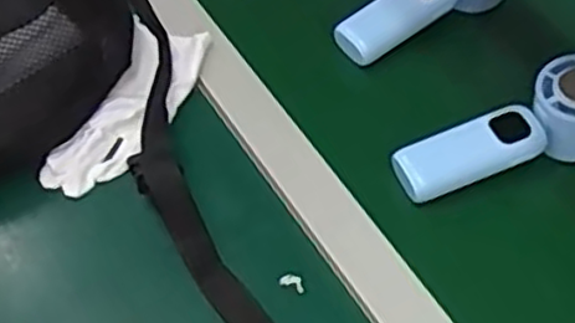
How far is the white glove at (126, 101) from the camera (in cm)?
62.7
